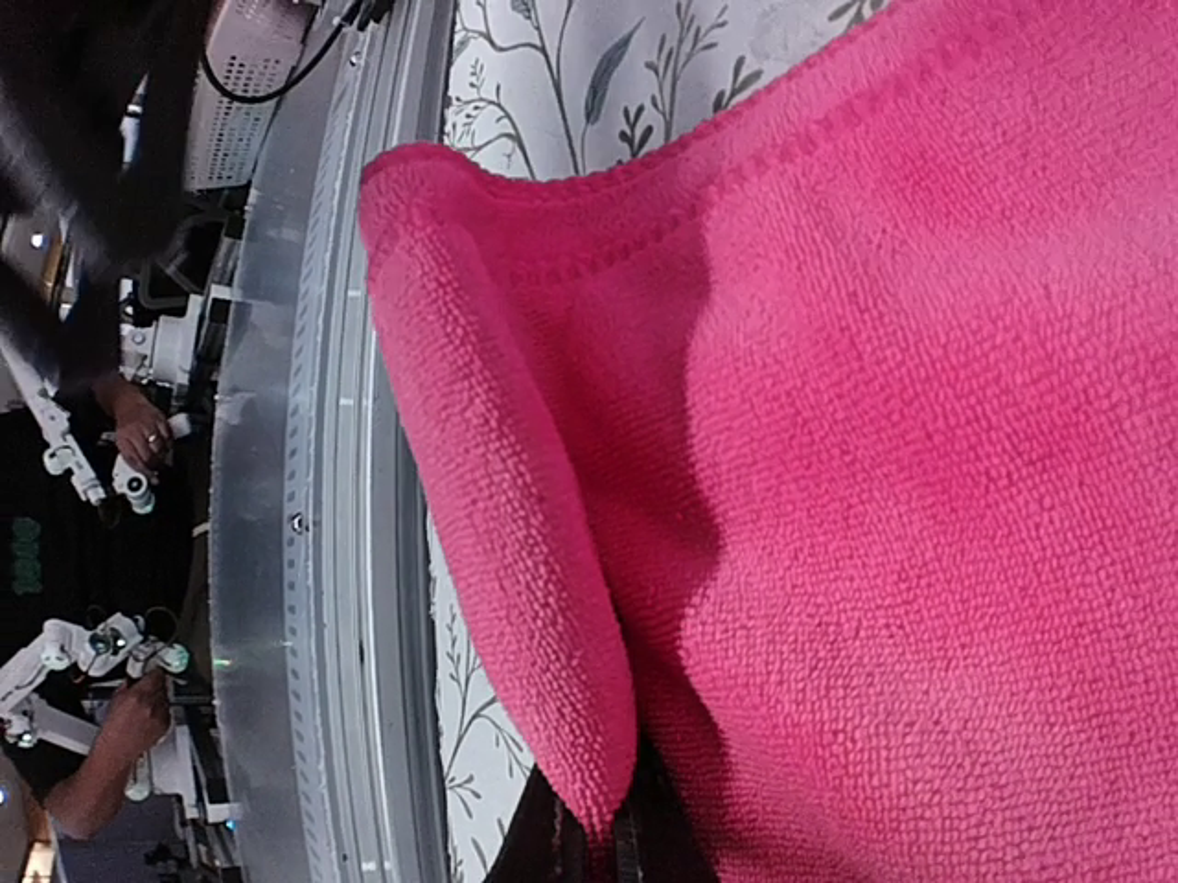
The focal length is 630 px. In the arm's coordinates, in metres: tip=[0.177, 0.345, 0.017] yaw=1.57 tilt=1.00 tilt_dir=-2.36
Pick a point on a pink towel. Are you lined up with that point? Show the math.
Pink towel: pixel (792, 414)
Going straight down, the gripper lands at: (600, 757)
Offset right in the picture: about 0.040 m
Offset up in the picture: about 0.049 m
Picture right, in the arm's axes = (cos(yaw), sin(yaw)) = (cos(1.57), sin(1.57)) = (0.001, 1.000)
Picture up, in the arm's axes = (-sin(yaw), cos(yaw)) = (-1.000, 0.001)
Move = offset right * picture right + offset up * picture up = 0.040 * (0.001, 1.000) + 0.049 * (-1.000, 0.001) = (-0.049, 0.040) m
Target = tip + move = (0.177, 0.345) + (-0.049, 0.040) = (0.128, 0.385) m
Distance to move = sqrt((-0.049)^2 + 0.040^2) = 0.063 m
Lined up (within 0.02 m)? 0.063 >= 0.02, so no
